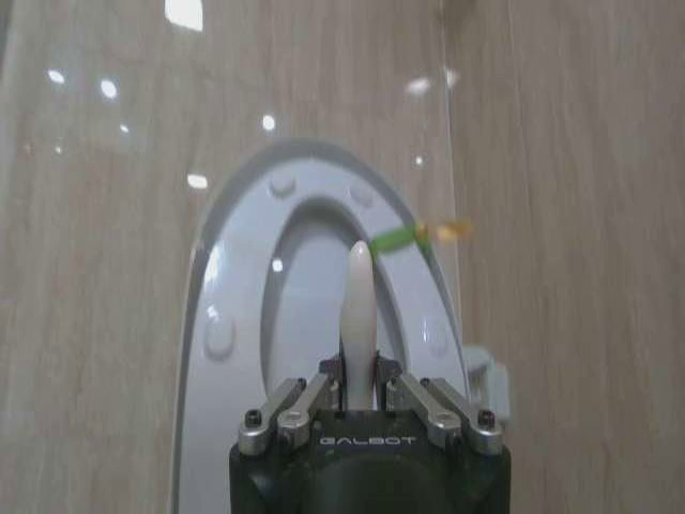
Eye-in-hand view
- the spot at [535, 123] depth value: 773 mm.
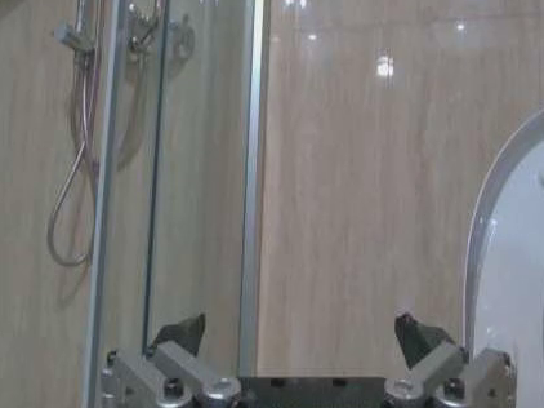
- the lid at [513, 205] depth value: 571 mm.
